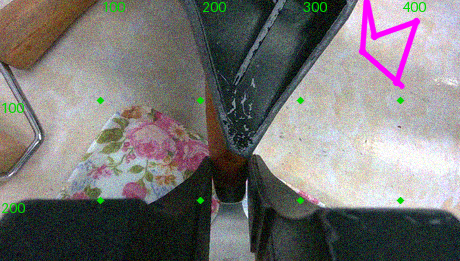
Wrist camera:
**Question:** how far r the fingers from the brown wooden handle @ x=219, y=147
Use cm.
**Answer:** 2.7 centimeters

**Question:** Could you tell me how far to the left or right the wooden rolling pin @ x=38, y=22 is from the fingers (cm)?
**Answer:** 12.0 centimeters to the left

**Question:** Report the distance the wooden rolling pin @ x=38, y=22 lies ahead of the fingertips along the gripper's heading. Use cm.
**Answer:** 6.0 centimeters

